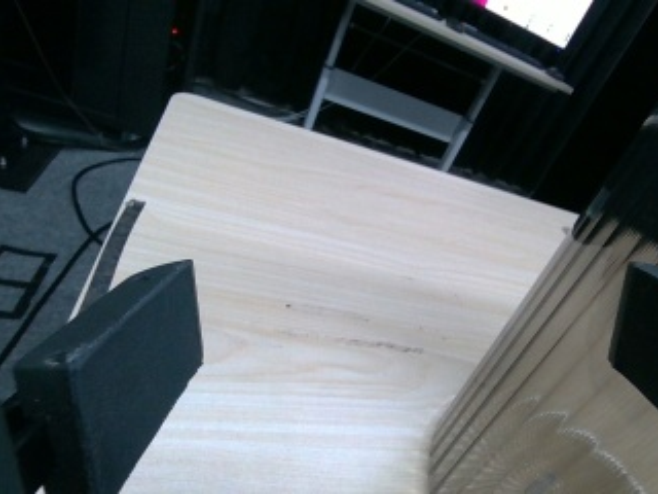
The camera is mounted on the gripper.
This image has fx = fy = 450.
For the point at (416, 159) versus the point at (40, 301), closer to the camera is the point at (40, 301).
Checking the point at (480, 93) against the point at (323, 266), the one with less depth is the point at (323, 266).
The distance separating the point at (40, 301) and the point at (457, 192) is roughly 0.979 meters.
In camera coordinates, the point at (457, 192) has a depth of 0.582 meters.
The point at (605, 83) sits 2.005 meters from the camera.
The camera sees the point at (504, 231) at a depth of 0.533 meters.
